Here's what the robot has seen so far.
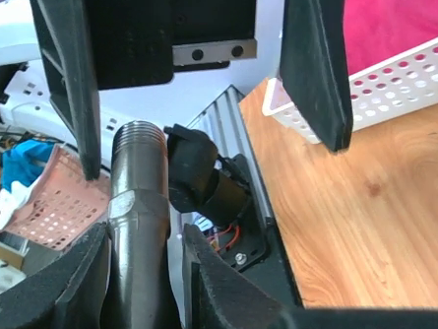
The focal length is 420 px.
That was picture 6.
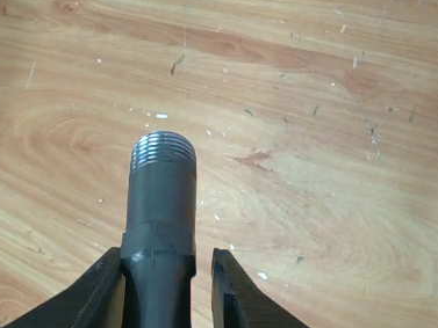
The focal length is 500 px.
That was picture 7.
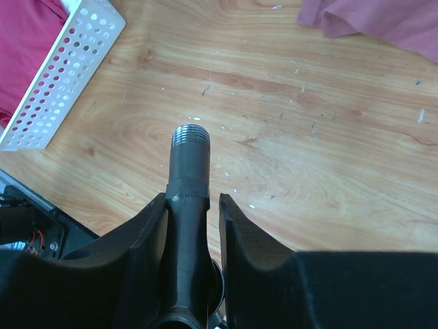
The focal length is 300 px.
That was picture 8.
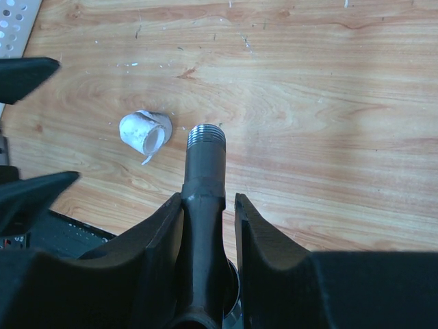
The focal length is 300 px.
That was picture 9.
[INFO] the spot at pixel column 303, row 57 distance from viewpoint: 253 millimetres
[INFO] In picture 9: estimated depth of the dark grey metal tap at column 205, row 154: 135 millimetres
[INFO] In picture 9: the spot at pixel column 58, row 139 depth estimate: 407 millimetres
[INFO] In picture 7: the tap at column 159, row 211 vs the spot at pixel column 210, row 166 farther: the spot at pixel column 210, row 166
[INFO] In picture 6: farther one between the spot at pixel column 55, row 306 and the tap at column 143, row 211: the tap at column 143, row 211
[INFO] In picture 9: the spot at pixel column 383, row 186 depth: 233 millimetres
